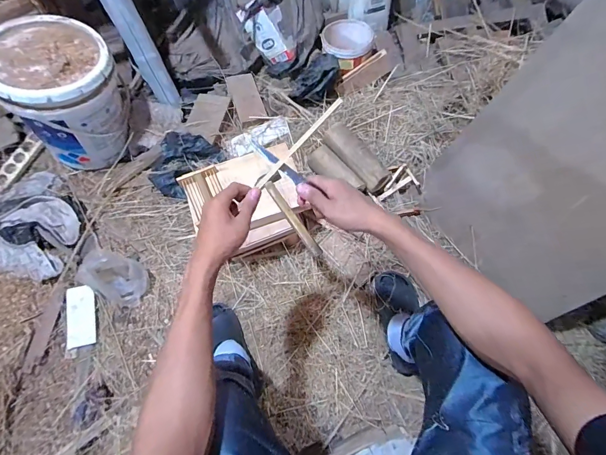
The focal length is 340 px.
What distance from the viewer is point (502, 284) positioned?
34.80 inches

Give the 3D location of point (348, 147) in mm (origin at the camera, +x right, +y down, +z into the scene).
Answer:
(136, -239, 1007)

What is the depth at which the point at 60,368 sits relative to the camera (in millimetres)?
839

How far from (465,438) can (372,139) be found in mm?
877

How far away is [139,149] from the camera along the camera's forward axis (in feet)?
3.651

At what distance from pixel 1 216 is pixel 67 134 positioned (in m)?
0.285

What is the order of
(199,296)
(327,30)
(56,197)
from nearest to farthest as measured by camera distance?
(199,296) → (56,197) → (327,30)

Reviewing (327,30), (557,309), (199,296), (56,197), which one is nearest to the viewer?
(199,296)

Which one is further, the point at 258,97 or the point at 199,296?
the point at 258,97

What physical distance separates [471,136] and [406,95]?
0.322 m

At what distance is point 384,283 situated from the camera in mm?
921

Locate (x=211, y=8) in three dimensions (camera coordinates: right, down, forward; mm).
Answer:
(-326, -782, 1198)

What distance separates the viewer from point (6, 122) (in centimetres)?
108.5

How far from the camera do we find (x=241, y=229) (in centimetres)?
45.0

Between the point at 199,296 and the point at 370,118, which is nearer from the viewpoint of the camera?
the point at 199,296

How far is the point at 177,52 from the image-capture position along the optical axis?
1.220m

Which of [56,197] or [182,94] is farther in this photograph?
[182,94]

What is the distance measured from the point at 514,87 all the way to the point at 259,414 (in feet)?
2.779

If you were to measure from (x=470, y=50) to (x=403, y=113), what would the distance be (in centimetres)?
39.6

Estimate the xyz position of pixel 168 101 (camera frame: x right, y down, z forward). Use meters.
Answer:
(-0.464, -0.434, 1.155)

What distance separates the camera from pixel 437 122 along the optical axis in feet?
3.485

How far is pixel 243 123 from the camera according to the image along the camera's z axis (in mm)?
1190

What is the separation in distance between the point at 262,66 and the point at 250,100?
0.160 metres
